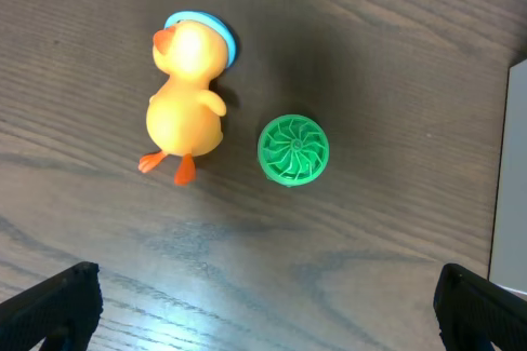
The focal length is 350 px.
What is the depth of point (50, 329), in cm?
7.6
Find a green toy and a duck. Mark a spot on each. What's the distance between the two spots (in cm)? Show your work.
Green toy: at (293, 142), depth ≈ 24.9 cm
Duck: at (194, 48), depth ≈ 23.6 cm
Gap in the image plane ≈ 9.2 cm
Depth gap = 24.9 - 23.6 = 1.3 cm
Total distance = √(gap in the image plane² + depth gap²) = √(9.2² + 1.3²) = 9.3 cm
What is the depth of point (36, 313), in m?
0.071
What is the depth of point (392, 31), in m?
0.303
